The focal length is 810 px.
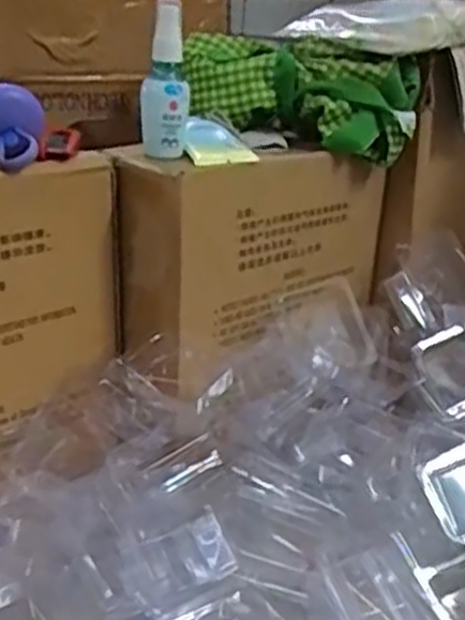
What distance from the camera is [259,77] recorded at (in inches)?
30.28

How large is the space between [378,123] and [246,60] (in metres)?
0.136

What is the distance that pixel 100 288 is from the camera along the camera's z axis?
68.1 cm

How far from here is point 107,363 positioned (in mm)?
689

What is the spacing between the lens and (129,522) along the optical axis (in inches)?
23.42

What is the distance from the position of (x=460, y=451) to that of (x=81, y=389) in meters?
0.315

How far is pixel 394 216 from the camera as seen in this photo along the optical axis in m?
0.851

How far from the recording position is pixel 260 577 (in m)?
0.552

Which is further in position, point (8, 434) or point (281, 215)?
point (281, 215)

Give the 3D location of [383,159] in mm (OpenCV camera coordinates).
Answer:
(141, -141, 765)

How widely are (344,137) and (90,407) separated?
0.331 m

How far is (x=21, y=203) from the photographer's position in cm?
60.9

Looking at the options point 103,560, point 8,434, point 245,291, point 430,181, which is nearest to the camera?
point 103,560

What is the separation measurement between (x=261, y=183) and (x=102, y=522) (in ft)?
1.018

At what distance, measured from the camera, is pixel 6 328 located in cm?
62.9

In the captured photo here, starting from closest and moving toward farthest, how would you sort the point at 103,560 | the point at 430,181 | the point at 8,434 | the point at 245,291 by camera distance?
the point at 103,560, the point at 8,434, the point at 245,291, the point at 430,181

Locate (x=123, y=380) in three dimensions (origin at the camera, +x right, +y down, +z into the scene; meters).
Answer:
(-0.088, 0.057, 0.659)

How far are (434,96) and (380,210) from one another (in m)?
0.122

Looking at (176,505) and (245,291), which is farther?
(245,291)

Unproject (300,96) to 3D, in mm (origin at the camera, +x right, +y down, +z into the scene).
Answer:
(63, -196, 758)

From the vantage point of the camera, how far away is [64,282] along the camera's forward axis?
0.654 m

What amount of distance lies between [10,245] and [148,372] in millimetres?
148

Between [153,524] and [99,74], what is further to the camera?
[99,74]
